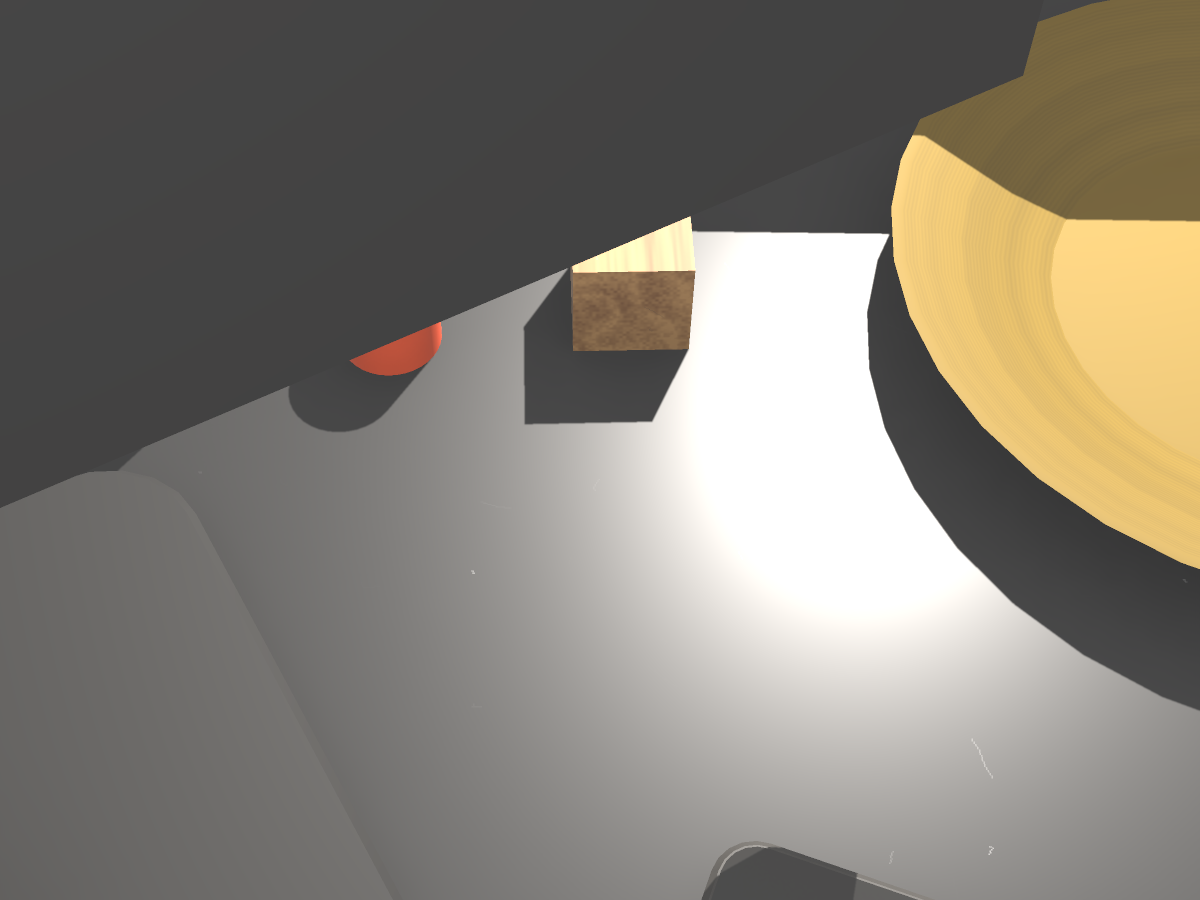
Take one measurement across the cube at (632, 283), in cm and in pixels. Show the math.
True size ~ 3.1 cm
Edges: (571, 286), (693, 282)
Size in pixels = sqrt((693 - 571)**2 + (286 - 282)**2) = 122 px
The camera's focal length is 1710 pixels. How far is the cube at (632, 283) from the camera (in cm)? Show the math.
Depth = focal length * true size / size in pixels = 1710 * 3.1 / 122 = 43.5 cm
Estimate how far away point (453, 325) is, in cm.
45.6
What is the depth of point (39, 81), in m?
0.222
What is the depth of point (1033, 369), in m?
0.437
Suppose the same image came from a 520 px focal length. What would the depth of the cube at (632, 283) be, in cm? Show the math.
Depth = focal length * true size / size in pixels = 520 * 3.1 / 122 = 13.2 cm
